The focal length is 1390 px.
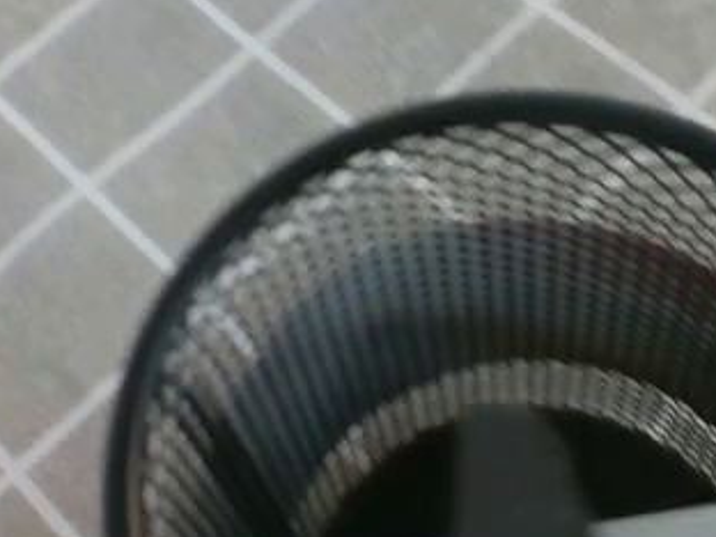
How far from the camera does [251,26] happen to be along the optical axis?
0.304 m

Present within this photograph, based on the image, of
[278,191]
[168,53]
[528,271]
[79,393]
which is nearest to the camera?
[278,191]

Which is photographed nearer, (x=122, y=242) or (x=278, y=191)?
(x=278, y=191)

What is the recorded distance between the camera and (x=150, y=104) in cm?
29.9

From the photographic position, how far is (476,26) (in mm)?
296

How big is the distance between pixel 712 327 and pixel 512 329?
3.5 cm

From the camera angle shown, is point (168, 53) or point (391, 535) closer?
point (391, 535)

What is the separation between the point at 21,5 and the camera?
316 mm

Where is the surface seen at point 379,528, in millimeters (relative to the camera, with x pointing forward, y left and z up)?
(240, -4, -44)

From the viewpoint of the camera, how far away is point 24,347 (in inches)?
11.03

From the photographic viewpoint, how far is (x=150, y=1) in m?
0.311

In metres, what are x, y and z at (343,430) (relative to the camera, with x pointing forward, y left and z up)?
(0.231, 0.003, -0.027)

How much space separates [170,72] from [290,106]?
0.096ft

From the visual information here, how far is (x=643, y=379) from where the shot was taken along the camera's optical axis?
0.234m

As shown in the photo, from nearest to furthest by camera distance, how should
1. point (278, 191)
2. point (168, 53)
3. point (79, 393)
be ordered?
point (278, 191), point (79, 393), point (168, 53)

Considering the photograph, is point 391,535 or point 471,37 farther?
point 471,37

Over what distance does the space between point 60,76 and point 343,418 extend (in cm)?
12.0

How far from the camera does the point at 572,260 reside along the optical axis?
218 millimetres

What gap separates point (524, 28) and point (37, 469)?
0.441 ft

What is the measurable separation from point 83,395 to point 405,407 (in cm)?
7.1

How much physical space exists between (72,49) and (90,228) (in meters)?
0.046

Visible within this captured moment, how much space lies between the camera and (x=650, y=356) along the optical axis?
0.228 meters

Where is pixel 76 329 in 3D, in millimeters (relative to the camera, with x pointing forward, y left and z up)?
(279, 57, -12)
